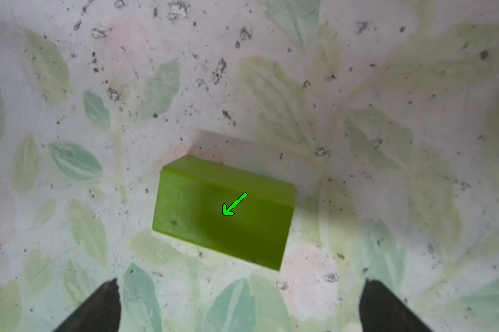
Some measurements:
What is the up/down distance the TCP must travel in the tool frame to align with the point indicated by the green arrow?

0.1 centimetres up

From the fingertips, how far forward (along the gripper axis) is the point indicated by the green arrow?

3.7 centimetres

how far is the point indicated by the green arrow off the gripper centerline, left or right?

0.6 centimetres left

